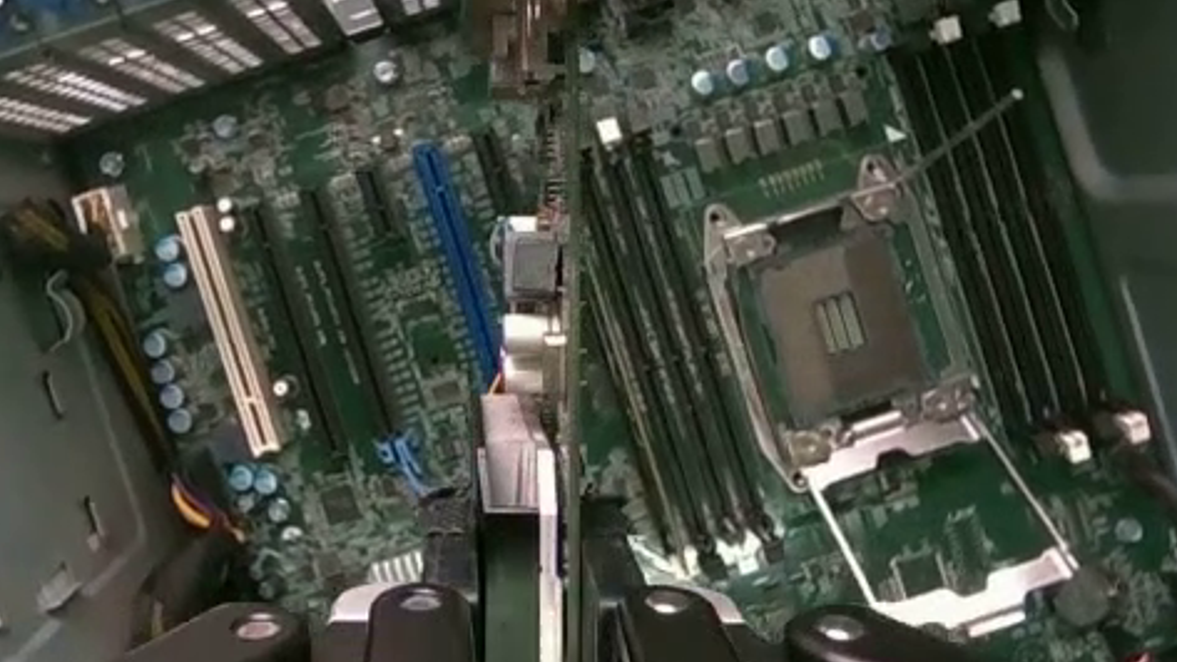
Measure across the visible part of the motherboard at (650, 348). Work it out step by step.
Actual size ≈ 30.5 cm
Endpoints: (228, 484), (1079, 210)
Size in pixels = √((1079 - 228)² + (484 - 210)²) = 894 px
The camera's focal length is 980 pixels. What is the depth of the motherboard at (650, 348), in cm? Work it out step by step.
Distance = focal length × actual size / size in pixels = 980 × 30.5 / 894 = 33.4 cm
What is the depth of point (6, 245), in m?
0.283
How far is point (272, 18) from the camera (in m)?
0.276
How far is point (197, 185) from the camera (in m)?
0.339
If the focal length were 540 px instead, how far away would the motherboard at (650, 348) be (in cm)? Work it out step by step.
Distance = focal length × actual size / size in pixels = 540 × 30.5 / 894 = 18.4 cm
